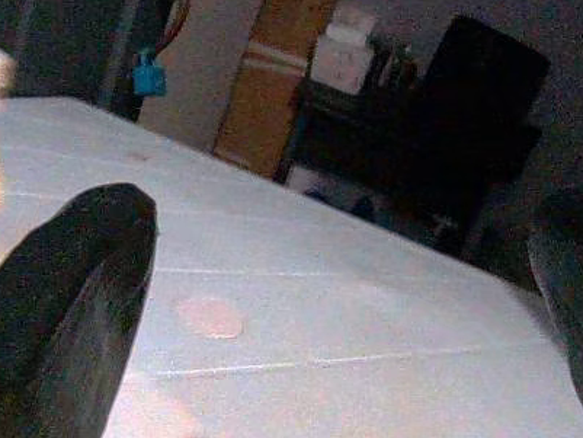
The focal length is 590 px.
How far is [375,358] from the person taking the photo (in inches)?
14.73

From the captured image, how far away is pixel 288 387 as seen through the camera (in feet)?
1.004

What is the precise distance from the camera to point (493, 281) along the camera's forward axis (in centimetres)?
64.1

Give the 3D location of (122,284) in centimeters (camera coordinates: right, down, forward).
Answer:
(-2.4, 0.9, 8.4)

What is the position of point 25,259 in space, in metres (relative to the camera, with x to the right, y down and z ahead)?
(-0.032, 0.005, 0.072)

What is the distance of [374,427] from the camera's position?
30.3 centimetres

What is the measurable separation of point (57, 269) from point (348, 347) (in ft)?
1.053

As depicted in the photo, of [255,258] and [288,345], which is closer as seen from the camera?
[288,345]

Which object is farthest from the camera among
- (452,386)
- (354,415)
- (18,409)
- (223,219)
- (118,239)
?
(223,219)

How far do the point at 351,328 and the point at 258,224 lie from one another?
166 mm

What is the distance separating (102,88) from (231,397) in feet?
2.295

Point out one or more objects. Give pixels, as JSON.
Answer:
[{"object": "brown box", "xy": [295, 21]}]

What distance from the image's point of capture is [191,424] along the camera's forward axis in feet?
0.831

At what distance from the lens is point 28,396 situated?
60 mm

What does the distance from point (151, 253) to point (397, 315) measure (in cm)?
37.8

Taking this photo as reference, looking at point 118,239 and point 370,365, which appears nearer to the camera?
point 118,239

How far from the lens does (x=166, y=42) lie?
92.9cm

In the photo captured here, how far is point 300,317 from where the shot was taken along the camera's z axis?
388mm
